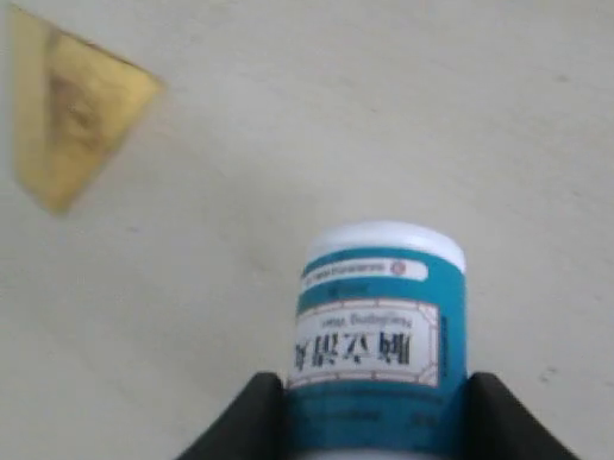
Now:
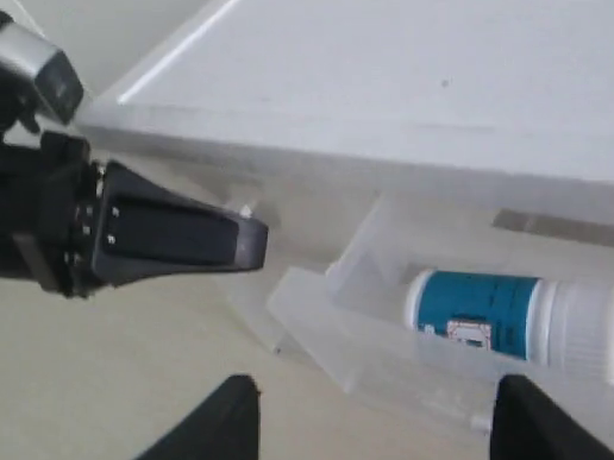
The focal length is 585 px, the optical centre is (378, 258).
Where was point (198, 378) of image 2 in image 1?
out of view
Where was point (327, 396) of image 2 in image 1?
out of view
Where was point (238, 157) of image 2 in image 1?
out of view
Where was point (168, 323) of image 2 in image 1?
out of view
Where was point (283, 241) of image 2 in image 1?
out of view
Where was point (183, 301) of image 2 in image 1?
out of view
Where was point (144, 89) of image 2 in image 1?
out of view
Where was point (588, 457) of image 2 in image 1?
on the gripper
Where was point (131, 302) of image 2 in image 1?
out of view
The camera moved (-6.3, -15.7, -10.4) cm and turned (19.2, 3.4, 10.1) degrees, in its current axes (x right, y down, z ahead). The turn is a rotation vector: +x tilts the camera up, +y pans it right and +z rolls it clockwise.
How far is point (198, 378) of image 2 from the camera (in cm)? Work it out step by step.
In image 1: out of view, so can't triangulate
Depth: about 48.6 cm
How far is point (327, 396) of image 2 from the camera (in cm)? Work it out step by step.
In image 1: out of view, so can't triangulate
Depth: about 43.1 cm
